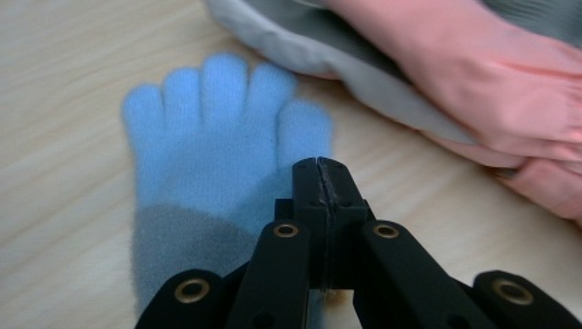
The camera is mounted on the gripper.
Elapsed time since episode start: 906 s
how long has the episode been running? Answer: 906 seconds
Could you check which is nearer to the camera, pixel (312,178) or pixel (424,144)? Answer: pixel (312,178)
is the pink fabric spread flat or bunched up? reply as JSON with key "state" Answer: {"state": "bunched up"}
Find the depth of pixel (448,259). Report lengths in m. A rough figure will do. Answer: 0.11m
How far does the camera sit from the spot at (181,243)? Report lengths in m. A rough figure will do. Answer: 0.10m
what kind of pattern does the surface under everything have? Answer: It has a pale wood-grain pattern with soft streaks.
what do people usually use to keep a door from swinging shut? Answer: A doorstop
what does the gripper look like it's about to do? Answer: It seems to be reaching down to pick up the blue and grey toe sock.
